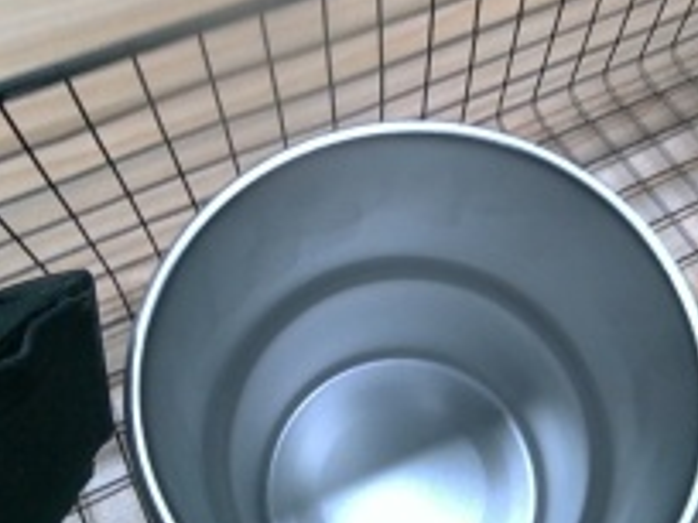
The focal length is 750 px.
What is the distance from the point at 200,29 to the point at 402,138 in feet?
0.17

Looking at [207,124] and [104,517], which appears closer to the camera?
[104,517]

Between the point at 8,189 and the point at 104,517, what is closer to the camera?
the point at 104,517

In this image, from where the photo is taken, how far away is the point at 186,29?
0.14 meters

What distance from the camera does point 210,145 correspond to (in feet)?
0.73

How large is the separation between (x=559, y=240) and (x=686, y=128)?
12.1cm

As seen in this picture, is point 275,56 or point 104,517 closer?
point 104,517

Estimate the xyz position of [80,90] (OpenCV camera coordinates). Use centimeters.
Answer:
(-8.2, -5.3, 23.3)

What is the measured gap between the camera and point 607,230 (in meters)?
0.12

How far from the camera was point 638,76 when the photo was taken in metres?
0.23

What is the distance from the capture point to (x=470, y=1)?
0.25 meters

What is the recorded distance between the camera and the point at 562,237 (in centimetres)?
12.4

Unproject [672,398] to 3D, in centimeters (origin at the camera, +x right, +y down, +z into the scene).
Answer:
(4.8, 2.0, 10.7)

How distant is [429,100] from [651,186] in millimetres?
71

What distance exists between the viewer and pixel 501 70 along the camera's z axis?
233mm

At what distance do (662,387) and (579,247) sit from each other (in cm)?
2.6

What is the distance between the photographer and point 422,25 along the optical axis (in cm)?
24.3
